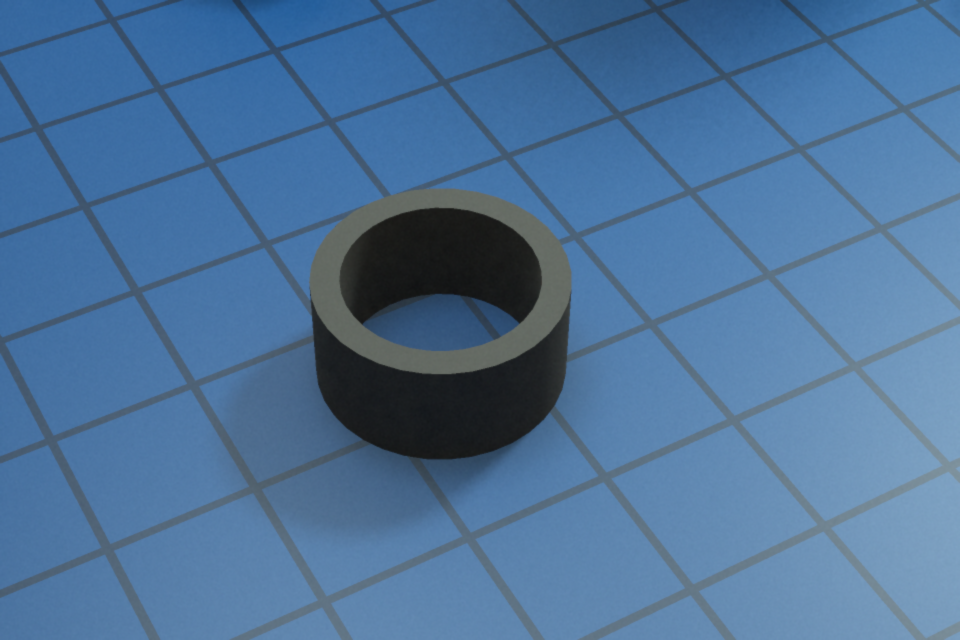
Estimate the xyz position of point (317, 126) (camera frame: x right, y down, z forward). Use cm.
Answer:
(-7.3, -8.6, 82.7)

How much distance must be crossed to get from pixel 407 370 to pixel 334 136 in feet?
0.633

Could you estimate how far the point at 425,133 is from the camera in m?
0.825

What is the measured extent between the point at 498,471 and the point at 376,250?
101 mm

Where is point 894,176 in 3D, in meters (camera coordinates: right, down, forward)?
(0.181, -0.063, 0.808)

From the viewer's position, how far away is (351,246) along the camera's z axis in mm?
706

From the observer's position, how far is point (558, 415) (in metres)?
0.711

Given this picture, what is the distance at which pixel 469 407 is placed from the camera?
67.6 centimetres

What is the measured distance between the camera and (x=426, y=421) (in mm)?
680

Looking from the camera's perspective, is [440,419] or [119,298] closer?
[440,419]

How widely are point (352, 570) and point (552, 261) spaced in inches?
5.48

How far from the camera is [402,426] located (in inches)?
26.94

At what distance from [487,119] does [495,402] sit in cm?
19.5

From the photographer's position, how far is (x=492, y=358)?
66.6cm

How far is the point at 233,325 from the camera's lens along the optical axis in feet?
2.435

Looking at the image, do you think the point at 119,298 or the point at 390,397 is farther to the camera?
the point at 119,298

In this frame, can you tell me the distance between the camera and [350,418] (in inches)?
27.51

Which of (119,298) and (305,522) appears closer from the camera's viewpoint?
(305,522)

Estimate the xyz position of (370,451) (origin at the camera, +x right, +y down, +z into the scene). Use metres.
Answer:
(-0.041, 0.050, 0.698)

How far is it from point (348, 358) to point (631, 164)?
0.197 meters

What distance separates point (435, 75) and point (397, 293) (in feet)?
0.480
